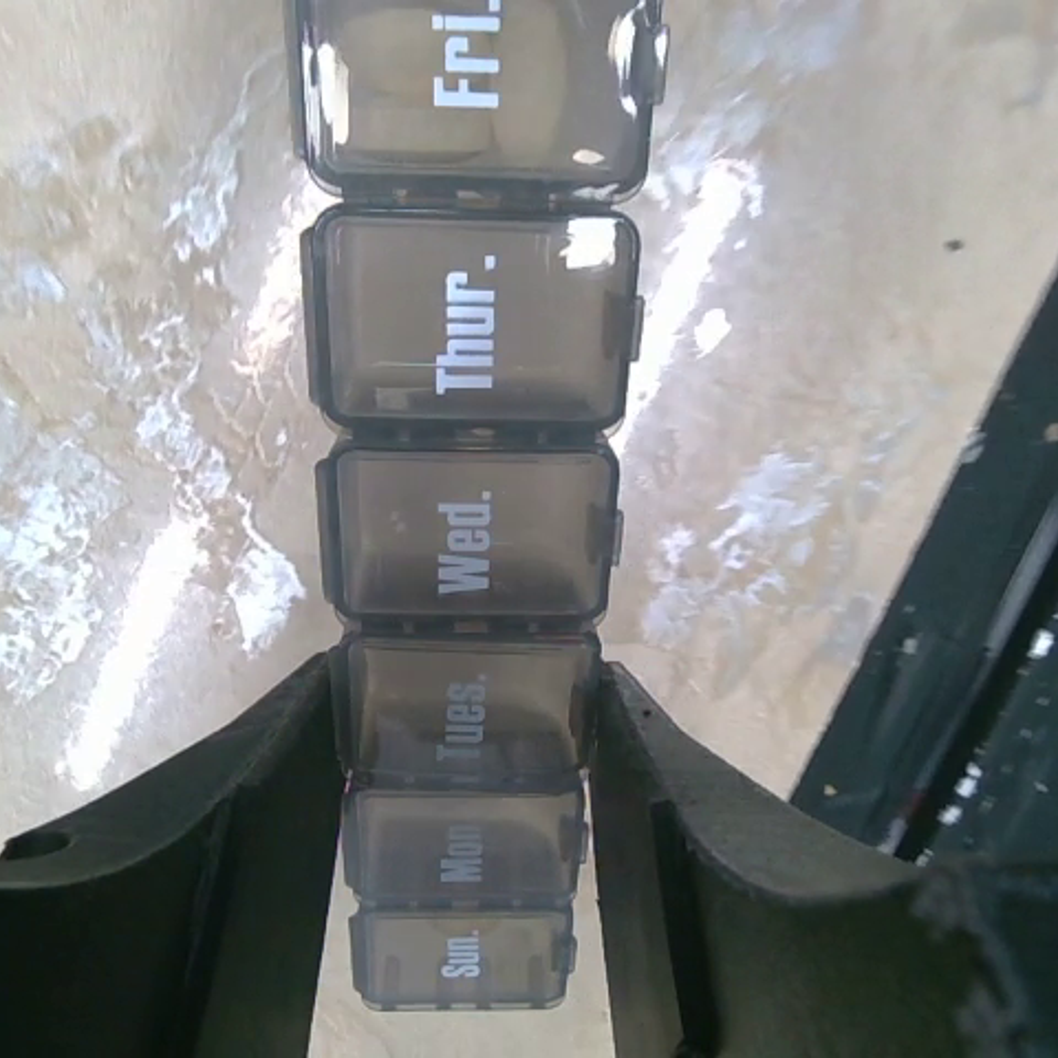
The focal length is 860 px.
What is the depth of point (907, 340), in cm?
20.1
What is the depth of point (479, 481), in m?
0.111
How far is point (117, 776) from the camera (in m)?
0.196
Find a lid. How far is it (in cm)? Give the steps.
Position in the image: (450, 318)
Edges: (309, 318), (637, 321)
Span in pixels = √((637 − 309)² + (321 − 318)²) = 328 px
Physical span ≈ 4.0 cm
Distance = focal length × physical span / span in pixels = 860 × 4.0 / 328 = 10.5 cm
